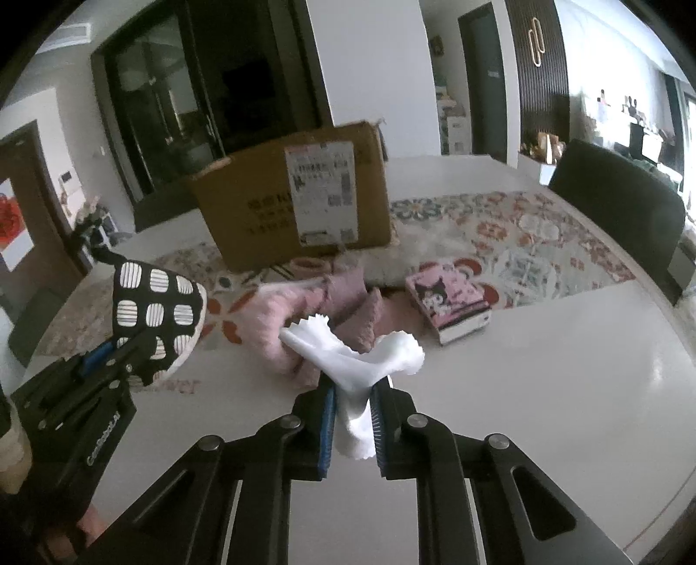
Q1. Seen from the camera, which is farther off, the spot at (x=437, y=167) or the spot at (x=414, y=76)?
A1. Probably the spot at (x=414, y=76).

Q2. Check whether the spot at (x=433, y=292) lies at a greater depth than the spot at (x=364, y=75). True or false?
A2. false

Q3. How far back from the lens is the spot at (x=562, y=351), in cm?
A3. I'd estimate 18.3 cm.

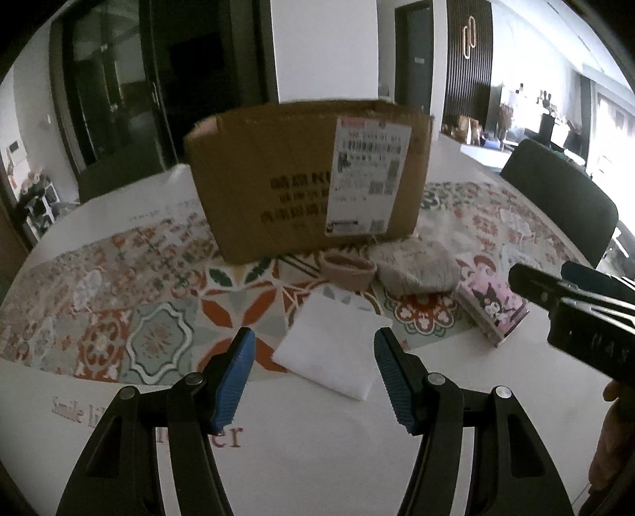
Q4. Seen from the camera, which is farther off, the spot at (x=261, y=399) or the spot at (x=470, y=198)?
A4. Probably the spot at (x=470, y=198).

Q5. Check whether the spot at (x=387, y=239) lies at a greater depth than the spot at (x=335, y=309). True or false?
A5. true

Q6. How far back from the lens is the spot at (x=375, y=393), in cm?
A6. I'd estimate 16.8 cm.

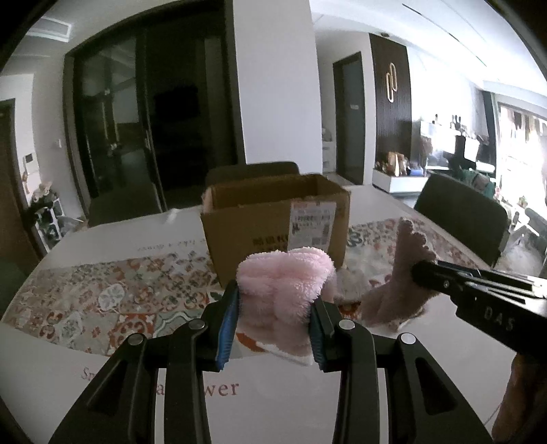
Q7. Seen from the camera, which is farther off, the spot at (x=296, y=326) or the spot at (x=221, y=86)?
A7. Probably the spot at (x=221, y=86).

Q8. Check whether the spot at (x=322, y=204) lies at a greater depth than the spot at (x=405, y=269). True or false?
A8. true

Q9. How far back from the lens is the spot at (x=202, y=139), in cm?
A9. I'd estimate 149.9 cm.

